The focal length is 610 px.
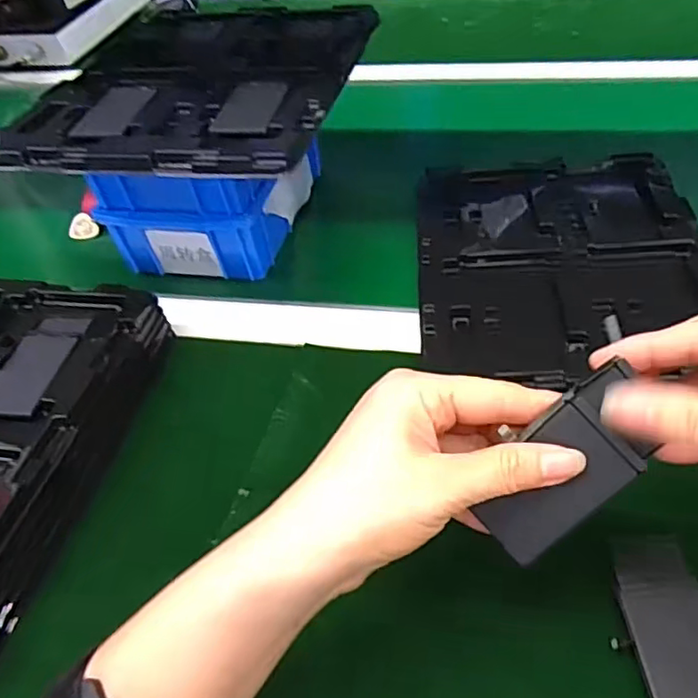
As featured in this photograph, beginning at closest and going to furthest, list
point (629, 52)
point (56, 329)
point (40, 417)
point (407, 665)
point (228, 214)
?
point (407, 665) → point (40, 417) → point (56, 329) → point (228, 214) → point (629, 52)

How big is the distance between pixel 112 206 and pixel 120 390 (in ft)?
0.55

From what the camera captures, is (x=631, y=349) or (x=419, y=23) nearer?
(x=631, y=349)

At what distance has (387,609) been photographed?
0.29 m

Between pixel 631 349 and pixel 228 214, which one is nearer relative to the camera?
pixel 631 349

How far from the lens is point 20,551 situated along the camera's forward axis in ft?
1.07

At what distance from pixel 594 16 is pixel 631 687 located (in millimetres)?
863

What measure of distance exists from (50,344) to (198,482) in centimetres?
13.5

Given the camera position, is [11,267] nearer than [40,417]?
No

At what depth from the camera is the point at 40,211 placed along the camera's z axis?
1.03 meters

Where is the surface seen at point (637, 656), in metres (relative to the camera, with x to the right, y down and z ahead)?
(0.131, 0.140, 0.262)

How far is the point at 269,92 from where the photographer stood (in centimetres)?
42.8

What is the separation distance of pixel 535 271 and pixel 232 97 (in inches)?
9.77

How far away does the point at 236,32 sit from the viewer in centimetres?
52.0

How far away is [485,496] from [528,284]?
0.25 meters

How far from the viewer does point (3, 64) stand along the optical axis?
89.9 cm

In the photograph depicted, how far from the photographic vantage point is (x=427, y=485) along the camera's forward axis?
219 millimetres

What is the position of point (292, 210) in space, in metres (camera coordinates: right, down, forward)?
(-0.049, -0.121, 0.542)

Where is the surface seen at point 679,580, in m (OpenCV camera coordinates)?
(0.159, 0.111, 0.277)

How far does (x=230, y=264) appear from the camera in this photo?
1.611ft

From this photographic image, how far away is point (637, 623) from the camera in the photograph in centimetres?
26.8

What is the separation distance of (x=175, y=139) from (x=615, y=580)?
0.36 metres

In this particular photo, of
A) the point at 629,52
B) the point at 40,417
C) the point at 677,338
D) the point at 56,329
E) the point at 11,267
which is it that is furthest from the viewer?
the point at 11,267
